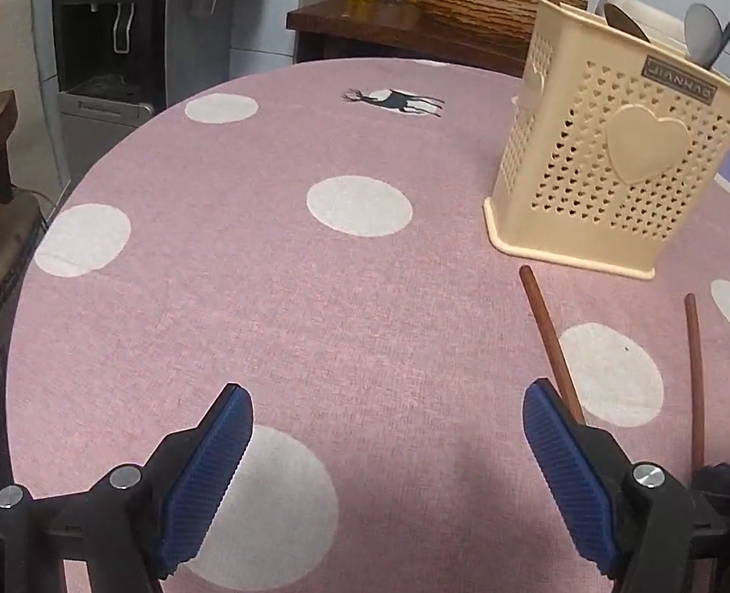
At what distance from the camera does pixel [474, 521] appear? 159 millimeters
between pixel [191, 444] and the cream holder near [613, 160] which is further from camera the cream holder near [613, 160]
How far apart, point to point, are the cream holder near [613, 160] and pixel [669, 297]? 124 millimeters
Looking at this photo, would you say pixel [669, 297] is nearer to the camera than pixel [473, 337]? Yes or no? no
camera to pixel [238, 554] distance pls 140 millimeters
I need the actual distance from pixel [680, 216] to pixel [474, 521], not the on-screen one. 234 millimeters
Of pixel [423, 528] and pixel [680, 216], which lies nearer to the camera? pixel [423, 528]
